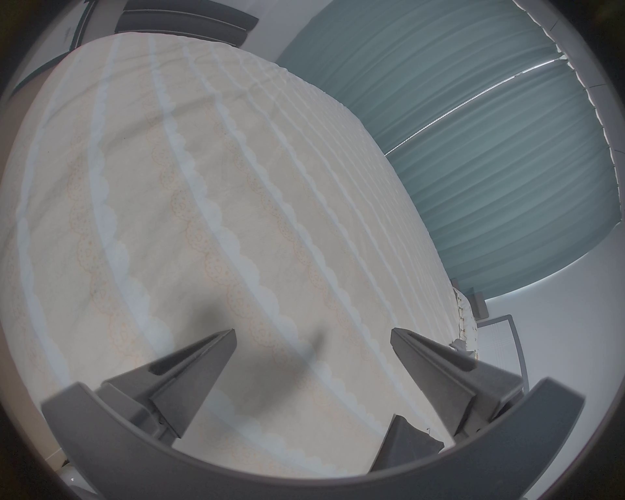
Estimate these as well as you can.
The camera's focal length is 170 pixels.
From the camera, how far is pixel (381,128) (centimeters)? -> Pixel (381,128) sits about 116.0 cm away.
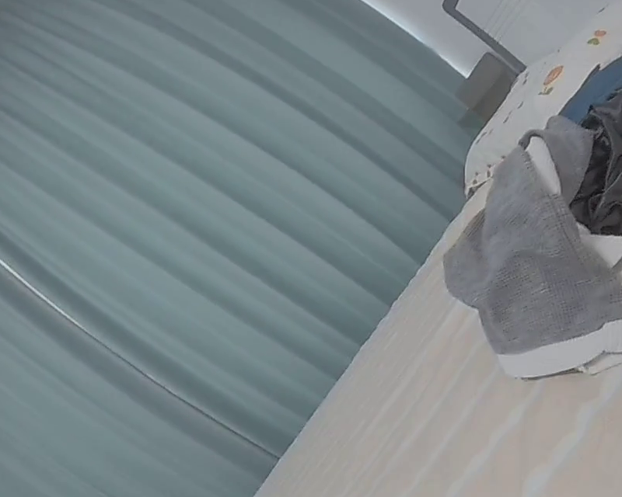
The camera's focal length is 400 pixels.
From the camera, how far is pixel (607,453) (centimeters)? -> Pixel (607,453) sits about 16.5 cm away.
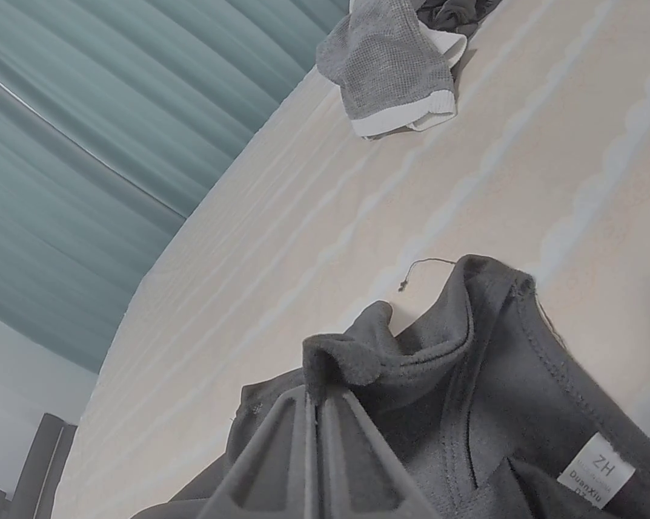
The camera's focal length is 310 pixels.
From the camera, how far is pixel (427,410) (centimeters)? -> Pixel (427,410) sits about 12.7 cm away.
